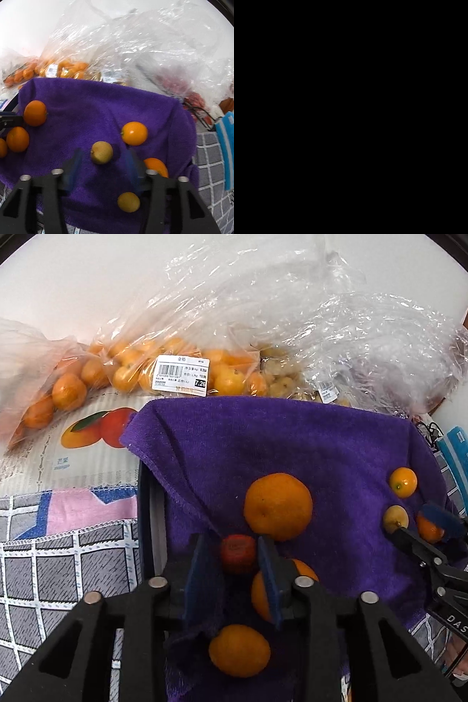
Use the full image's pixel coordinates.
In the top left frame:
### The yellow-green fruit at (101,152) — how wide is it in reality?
2.6 centimetres.

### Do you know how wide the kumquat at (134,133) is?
3.5 centimetres.

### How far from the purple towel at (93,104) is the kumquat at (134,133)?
9.5 centimetres.

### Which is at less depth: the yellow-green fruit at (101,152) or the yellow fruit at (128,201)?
The yellow fruit.

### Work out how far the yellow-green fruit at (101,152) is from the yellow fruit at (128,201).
6.3 centimetres.

